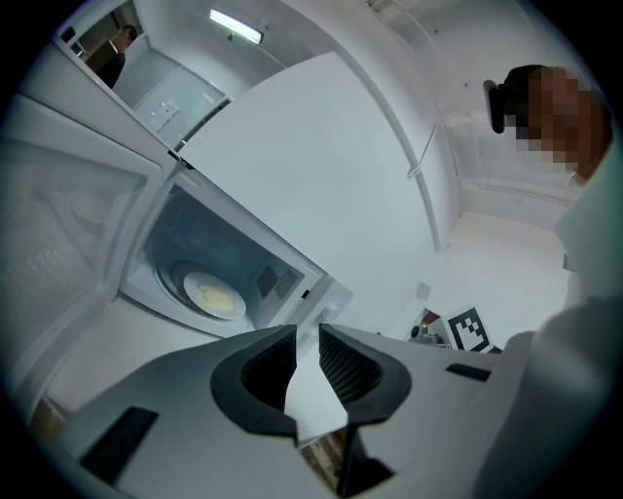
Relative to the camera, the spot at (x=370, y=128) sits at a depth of 71.4 centimeters.
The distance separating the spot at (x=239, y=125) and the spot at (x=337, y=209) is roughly 59.8 centimeters.
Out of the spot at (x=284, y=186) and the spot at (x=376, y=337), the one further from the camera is the spot at (x=284, y=186).
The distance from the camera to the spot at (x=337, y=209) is 75.6 centimeters.
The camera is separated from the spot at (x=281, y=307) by 30.8 centimeters.
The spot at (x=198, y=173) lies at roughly 16.4 centimeters from the camera.
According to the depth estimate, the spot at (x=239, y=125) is 45.5 centimeters from the camera.
